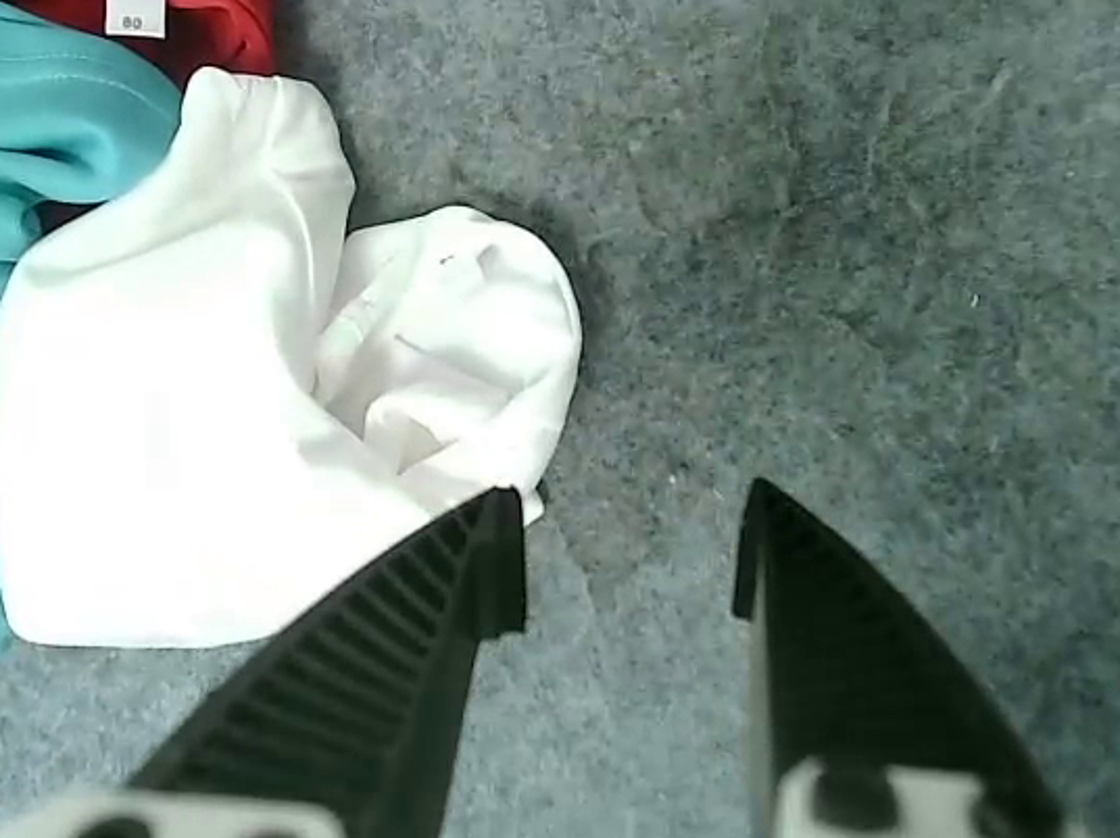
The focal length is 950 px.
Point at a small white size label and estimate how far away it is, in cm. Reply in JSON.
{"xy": [132, 7], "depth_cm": 22.4}
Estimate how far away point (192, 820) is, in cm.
7.2
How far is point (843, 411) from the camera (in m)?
0.217
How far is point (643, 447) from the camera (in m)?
0.227
